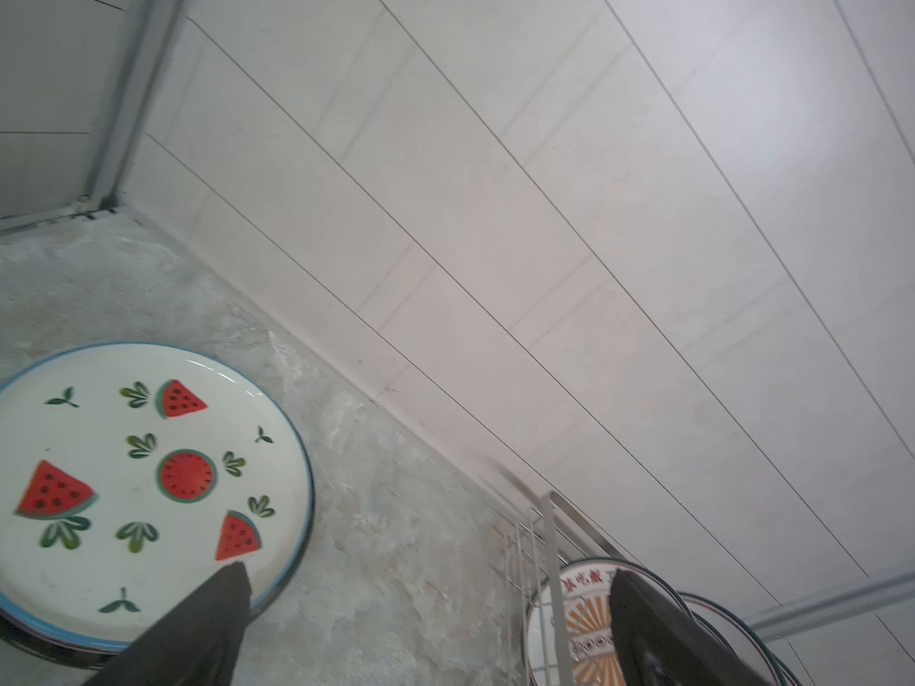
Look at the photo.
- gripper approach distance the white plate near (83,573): 0.082 m.
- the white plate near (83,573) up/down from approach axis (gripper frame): Down 0.102 m.
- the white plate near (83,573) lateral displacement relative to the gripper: Left 0.189 m.
